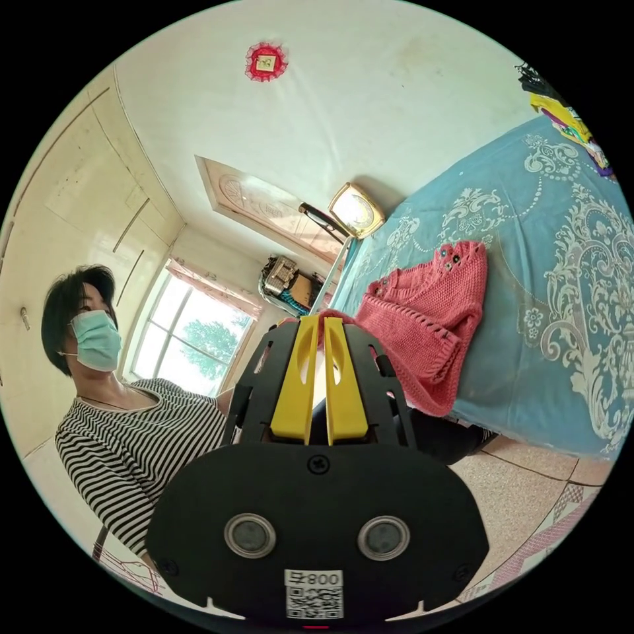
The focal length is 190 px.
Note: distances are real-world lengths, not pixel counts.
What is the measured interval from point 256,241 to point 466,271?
107.19 inches

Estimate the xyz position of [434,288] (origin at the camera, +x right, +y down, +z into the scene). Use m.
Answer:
(0.306, -0.089, 0.430)

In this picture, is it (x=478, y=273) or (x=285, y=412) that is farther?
(x=478, y=273)

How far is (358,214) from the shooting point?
1.159m

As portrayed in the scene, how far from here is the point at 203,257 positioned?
2.906 meters

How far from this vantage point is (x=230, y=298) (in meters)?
3.036

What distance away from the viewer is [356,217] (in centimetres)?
119.2

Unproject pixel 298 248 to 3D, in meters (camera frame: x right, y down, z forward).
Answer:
(-0.283, -0.988, 2.349)

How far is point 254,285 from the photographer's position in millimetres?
3200

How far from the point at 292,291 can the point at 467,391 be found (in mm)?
2632

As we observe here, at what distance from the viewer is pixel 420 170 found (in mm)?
680

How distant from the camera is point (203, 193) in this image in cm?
168.0

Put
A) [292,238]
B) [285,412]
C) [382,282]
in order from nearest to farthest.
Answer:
[285,412]
[382,282]
[292,238]

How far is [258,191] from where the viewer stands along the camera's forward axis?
59.49 inches

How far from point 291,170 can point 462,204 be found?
115.0 centimetres

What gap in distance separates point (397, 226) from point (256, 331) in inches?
115.07

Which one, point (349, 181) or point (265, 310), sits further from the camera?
point (265, 310)

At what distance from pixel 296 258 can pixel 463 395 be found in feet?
8.351

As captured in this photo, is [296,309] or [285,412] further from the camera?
[296,309]

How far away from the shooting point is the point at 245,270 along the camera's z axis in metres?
3.148

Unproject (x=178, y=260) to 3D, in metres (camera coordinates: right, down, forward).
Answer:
(-2.589, -1.142, 2.715)

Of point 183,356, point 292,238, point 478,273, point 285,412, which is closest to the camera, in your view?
point 285,412

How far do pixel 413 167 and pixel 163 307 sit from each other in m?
4.264
